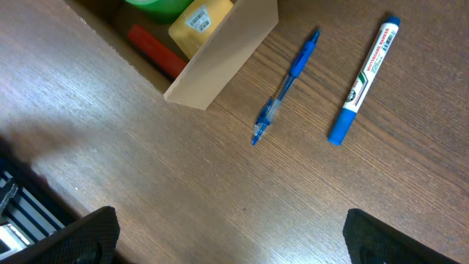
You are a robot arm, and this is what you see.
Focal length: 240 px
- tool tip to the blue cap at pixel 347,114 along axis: 6.3 inches
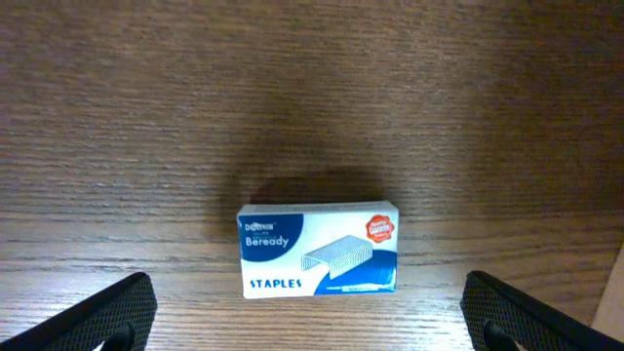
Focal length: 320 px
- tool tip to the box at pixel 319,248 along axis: 0.4 inches
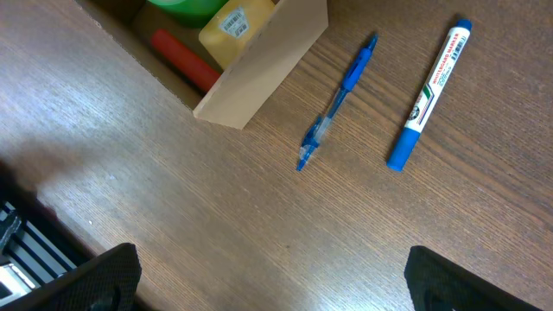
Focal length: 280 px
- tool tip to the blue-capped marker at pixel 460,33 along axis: 7.3 inches
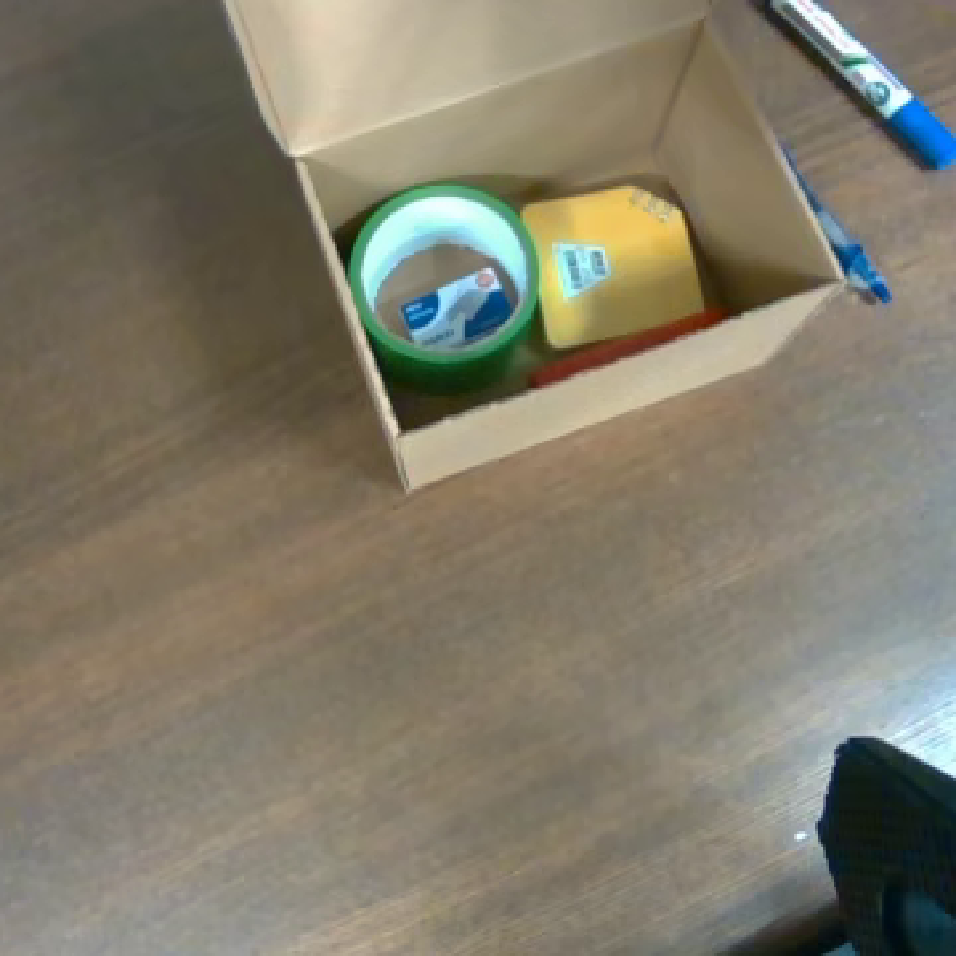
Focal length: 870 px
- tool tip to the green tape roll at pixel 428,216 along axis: 14.5 inches
